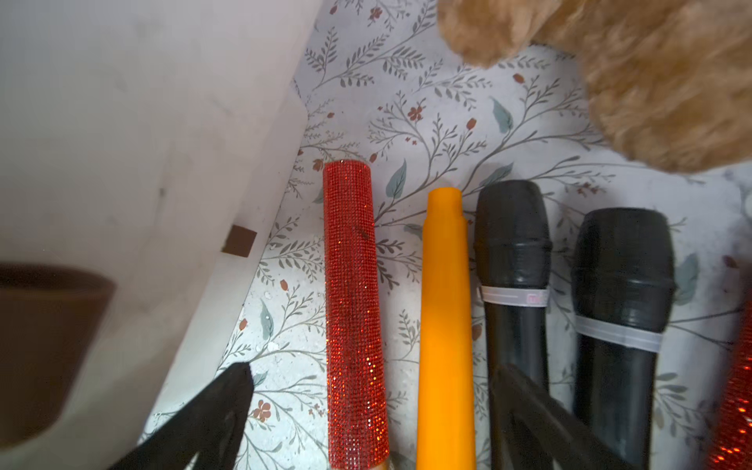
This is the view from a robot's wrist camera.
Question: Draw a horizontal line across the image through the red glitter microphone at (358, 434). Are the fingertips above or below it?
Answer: Above.

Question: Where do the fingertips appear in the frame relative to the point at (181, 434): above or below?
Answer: Above.

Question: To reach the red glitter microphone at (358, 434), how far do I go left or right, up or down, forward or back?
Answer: 1.0 centimeters to the left; 9.1 centimeters down; 3.0 centimeters forward.

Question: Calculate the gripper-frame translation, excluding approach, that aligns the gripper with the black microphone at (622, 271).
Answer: 13.2 centimeters to the right; 0.7 centimeters up.

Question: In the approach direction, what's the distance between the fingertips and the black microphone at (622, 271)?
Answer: 5.4 centimeters.

